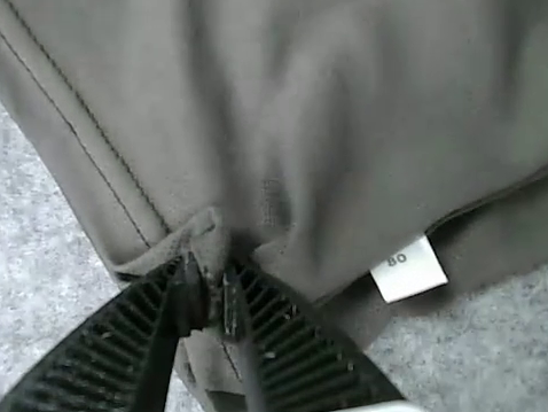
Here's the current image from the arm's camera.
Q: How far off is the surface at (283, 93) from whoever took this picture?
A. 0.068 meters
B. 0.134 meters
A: B
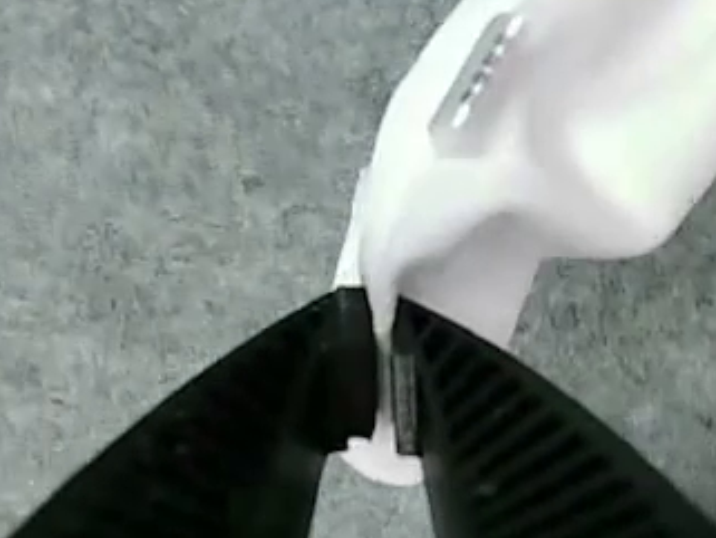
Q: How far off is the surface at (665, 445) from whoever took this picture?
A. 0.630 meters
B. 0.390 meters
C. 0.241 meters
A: C
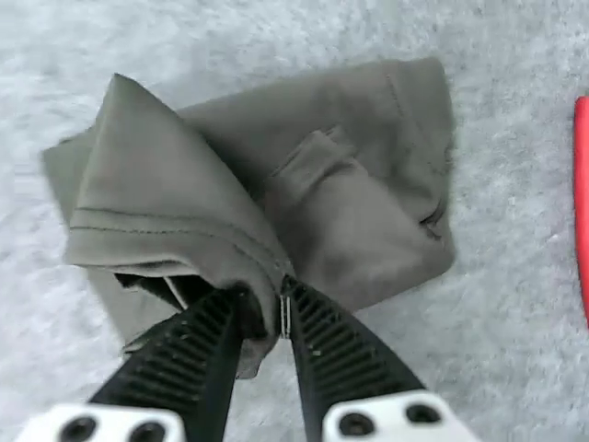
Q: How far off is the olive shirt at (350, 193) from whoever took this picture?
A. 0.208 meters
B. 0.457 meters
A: A
